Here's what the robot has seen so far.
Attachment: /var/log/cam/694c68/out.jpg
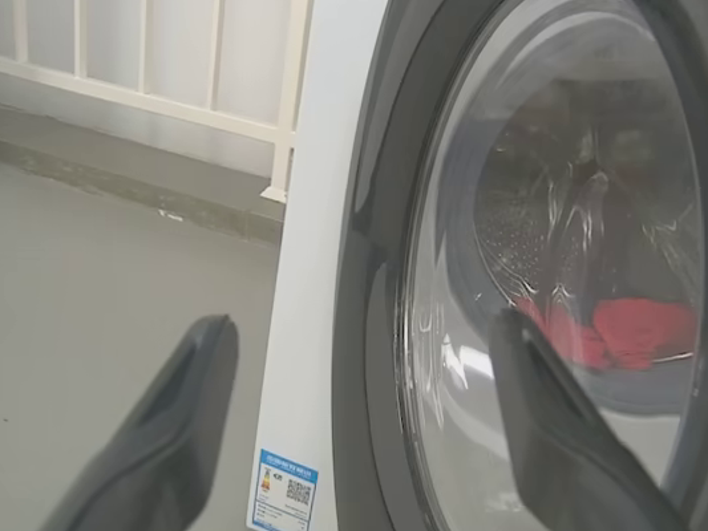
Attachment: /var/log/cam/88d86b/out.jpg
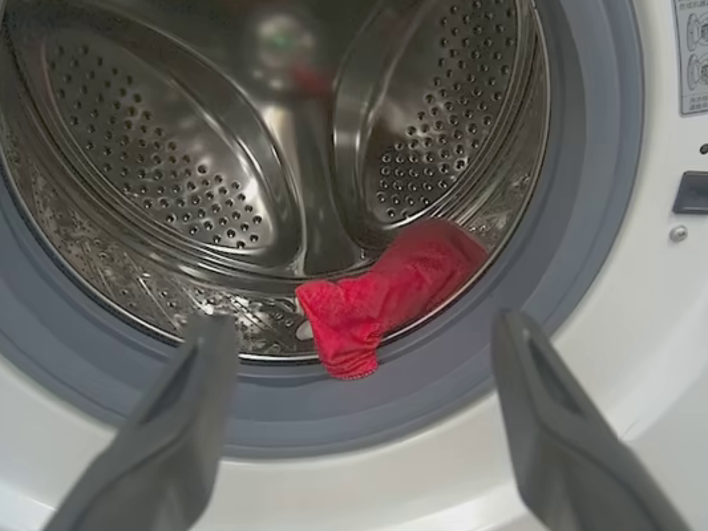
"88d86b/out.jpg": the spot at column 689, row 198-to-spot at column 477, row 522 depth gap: 0.08 m
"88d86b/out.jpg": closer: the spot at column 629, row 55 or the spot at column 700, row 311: The spot at column 629, row 55
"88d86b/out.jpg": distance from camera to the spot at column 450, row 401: 0.36 m
